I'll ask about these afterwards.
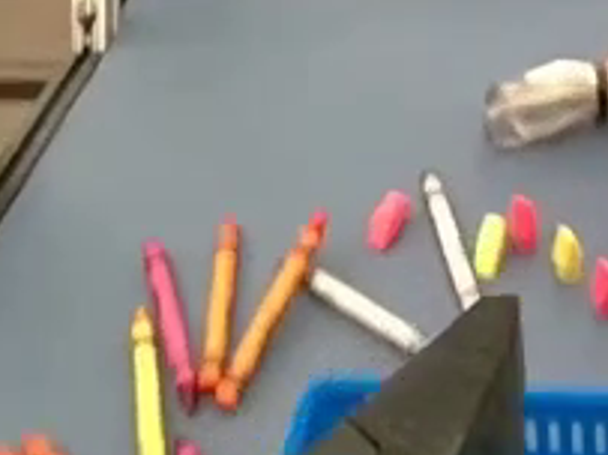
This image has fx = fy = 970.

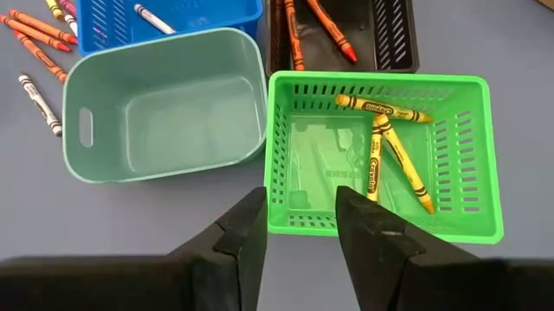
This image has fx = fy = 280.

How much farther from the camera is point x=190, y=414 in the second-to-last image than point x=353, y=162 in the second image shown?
136mm
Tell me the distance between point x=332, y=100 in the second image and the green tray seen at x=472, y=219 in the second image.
Approx. 132mm
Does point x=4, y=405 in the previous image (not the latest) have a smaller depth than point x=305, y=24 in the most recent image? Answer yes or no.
No
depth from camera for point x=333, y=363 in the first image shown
Approx. 382mm
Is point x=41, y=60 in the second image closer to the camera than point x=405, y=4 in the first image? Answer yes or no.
Yes
